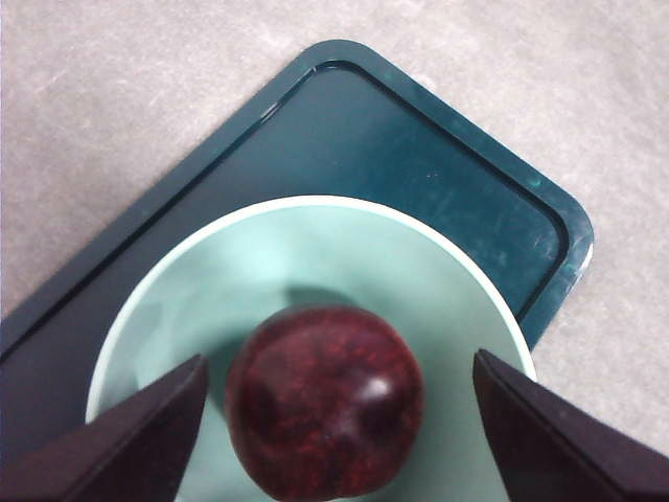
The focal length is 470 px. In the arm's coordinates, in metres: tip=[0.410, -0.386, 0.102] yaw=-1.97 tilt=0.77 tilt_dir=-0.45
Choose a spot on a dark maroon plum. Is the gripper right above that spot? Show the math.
Dark maroon plum: at (326, 397)
Spot straight below the gripper: (344, 371)
Offset right in the image: about -0.005 m
Offset up in the image: about -0.006 m
Image right, in the arm's axes = (cos(yaw), sin(yaw)) = (cos(-1.97), sin(-1.97)) = (-0.389, -0.921)
Image up, in the arm's axes = (-sin(yaw), cos(yaw)) = (0.921, -0.389)
Move = offset right * image right + offset up * image up = -0.005 * (-0.389, -0.921) + (-0.006) * (0.921, -0.389) = (-0.004, 0.007) m
New position = tip + move = (0.410, -0.386) + (-0.004, 0.007) = (0.406, -0.379) m
Distance to move = sqrt((-0.004)^2 + 0.007^2) = 0.008 m
Lined up (within 0.02 m)? 0.008 < 0.02, so yes
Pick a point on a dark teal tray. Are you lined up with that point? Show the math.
Dark teal tray: at (418, 157)
Spot straight below the gripper: (344, 371)
Offset right in the image: about 0.038 m
Offset up in the image: about 0.108 m
Image right, in the arm's axes = (cos(yaw), sin(yaw)) = (cos(-1.97), sin(-1.97)) = (-0.389, -0.921)
Image up, in the arm's axes = (-sin(yaw), cos(yaw)) = (0.921, -0.389)
Move = offset right * image right + offset up * image up = 0.038 * (-0.389, -0.921) + 0.108 * (0.921, -0.389) = (0.085, -0.077) m
New position = tip + move = (0.410, -0.386) + (0.085, -0.077) = (0.495, -0.463) m
Distance to move = sqrt(0.085^2 + (-0.077)^2) = 0.115 m
Lined up (within 0.02 m)? 0.115 >= 0.02, so no
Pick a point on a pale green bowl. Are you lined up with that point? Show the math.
Pale green bowl: at (315, 246)
Spot straight below the gripper: (344, 371)
Offset right in the image: about -0.009 m
Offset up in the image: about 0.048 m
Image right, in the arm's axes = (cos(yaw), sin(yaw)) = (cos(-1.97), sin(-1.97)) = (-0.389, -0.921)
Image up, in the arm's axes = (-sin(yaw), cos(yaw)) = (0.921, -0.389)
Move = offset right * image right + offset up * image up = -0.009 * (-0.389, -0.921) + 0.048 * (0.921, -0.389) = (0.048, -0.010) m
New position = tip + move = (0.410, -0.386) + (0.048, -0.010) = (0.458, -0.396) m
Distance to move = sqrt(0.048^2 + (-0.010)^2) = 0.049 m
Lined up (within 0.02 m)? 0.049 >= 0.02, so no
